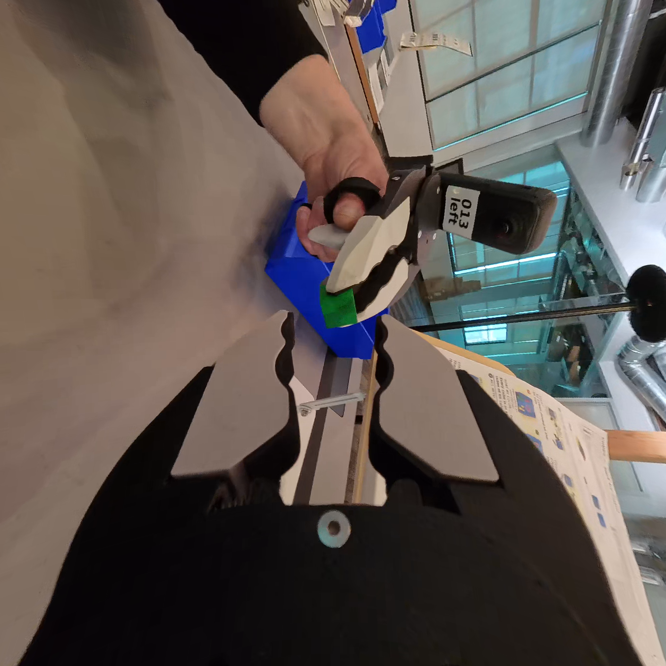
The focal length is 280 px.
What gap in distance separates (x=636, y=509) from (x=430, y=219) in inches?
163.53

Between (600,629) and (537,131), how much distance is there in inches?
237.49

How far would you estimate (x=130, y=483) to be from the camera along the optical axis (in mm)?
60

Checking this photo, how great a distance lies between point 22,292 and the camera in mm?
185

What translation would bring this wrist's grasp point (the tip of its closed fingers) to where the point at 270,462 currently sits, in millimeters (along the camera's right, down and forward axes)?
(-16, 40, -75)

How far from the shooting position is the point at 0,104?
18.6cm

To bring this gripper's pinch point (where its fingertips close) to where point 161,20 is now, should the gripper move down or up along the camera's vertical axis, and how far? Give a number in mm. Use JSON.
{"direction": "up", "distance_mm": 329}

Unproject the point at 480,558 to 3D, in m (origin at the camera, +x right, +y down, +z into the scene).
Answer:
(0.025, 0.038, 0.047)

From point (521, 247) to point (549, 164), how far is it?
5823mm

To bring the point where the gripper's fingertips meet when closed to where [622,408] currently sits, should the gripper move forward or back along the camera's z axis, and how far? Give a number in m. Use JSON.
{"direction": "forward", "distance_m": 2.958}

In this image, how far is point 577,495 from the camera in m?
0.351

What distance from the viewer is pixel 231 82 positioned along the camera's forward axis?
25.4 cm

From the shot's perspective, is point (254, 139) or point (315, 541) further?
point (254, 139)

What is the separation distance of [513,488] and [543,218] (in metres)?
0.202

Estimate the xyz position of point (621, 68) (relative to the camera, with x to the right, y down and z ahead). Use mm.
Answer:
(3201, -2936, 3098)

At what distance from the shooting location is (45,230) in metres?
0.199

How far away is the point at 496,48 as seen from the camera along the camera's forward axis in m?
3.688

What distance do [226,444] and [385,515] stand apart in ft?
0.131

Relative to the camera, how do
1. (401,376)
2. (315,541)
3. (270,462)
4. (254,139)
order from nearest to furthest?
(315,541) < (270,462) < (401,376) < (254,139)

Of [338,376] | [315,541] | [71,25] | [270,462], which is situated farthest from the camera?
[338,376]

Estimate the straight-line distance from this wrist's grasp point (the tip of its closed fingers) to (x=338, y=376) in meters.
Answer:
0.459

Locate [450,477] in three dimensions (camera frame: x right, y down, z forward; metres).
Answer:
(0.026, 0.032, 0.062)

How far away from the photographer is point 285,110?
254mm

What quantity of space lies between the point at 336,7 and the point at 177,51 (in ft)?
4.416

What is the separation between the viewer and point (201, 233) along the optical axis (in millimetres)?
319

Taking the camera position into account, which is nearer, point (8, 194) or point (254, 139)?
point (8, 194)

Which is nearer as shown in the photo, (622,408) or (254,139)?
(254,139)
